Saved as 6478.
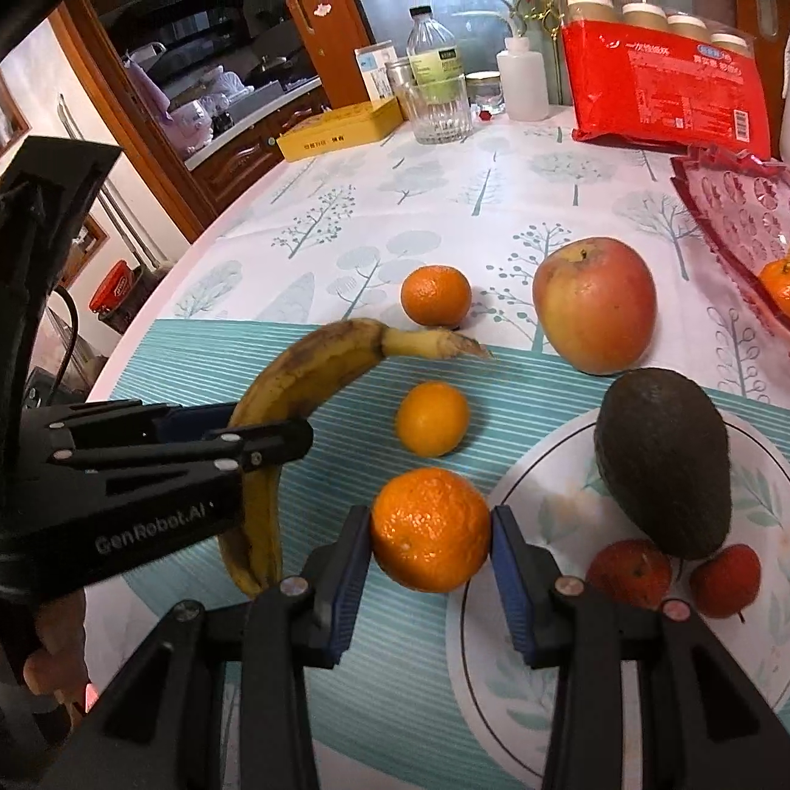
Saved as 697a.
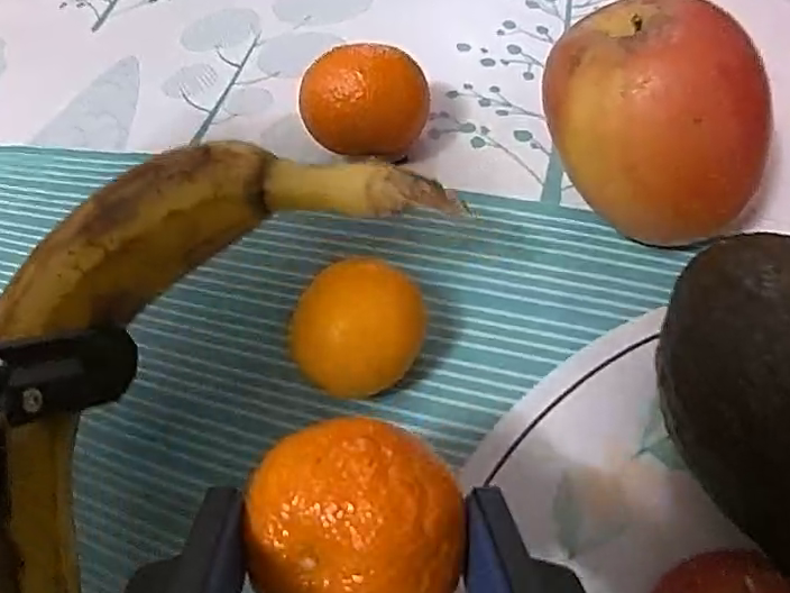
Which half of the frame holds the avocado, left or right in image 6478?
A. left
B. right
B. right
